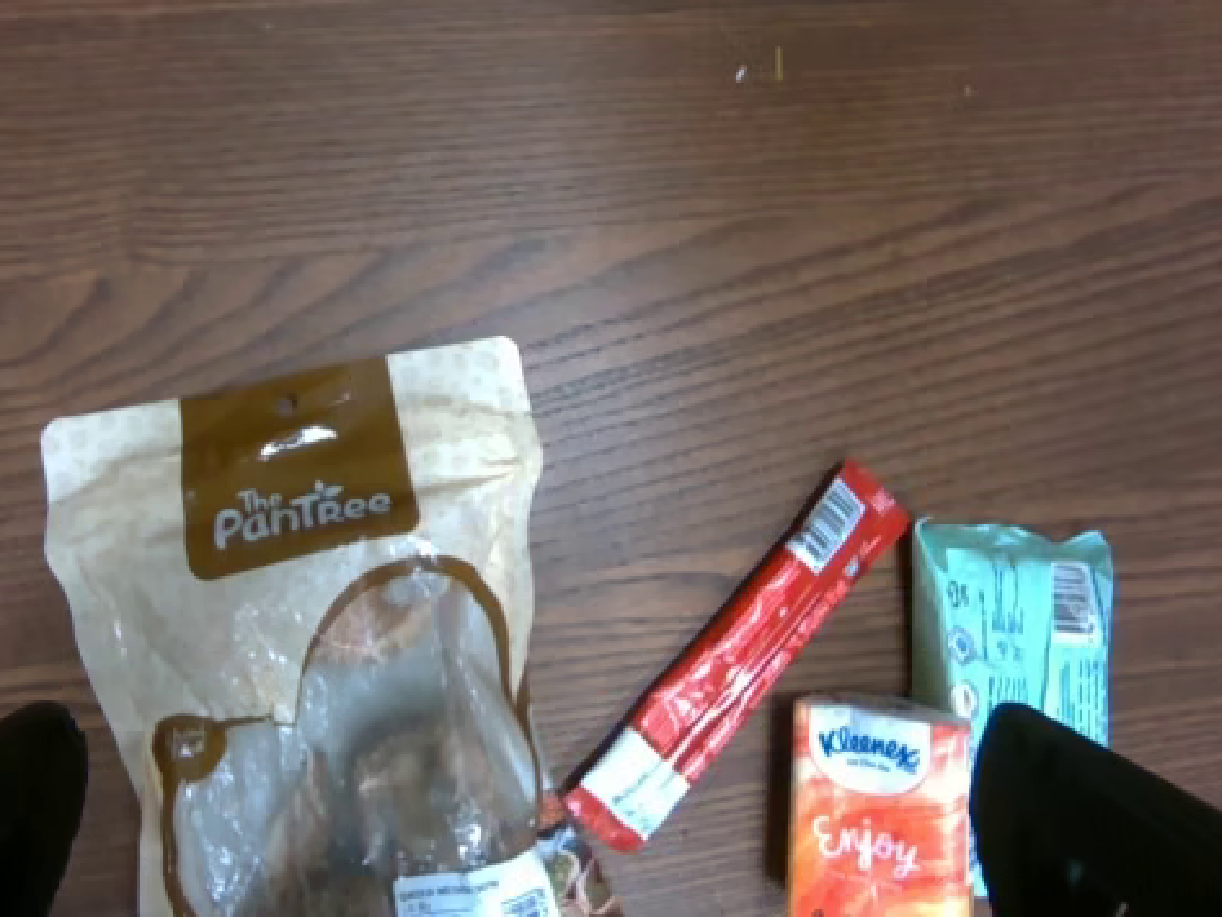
Would pushing the brown snack pouch toward the red stick sachet at (696, 709) send it rightward in this image?
=> yes
Would nudging the orange Kleenex tissue pack rightward in the camera's view give it more room from the brown snack pouch?
=> yes
Suppose an object were set at the exact midpoint of the red stick sachet at (696, 709) and the teal packet at (1011, 605). Would it show up right of the red stick sachet at (696, 709) in the image?
=> yes
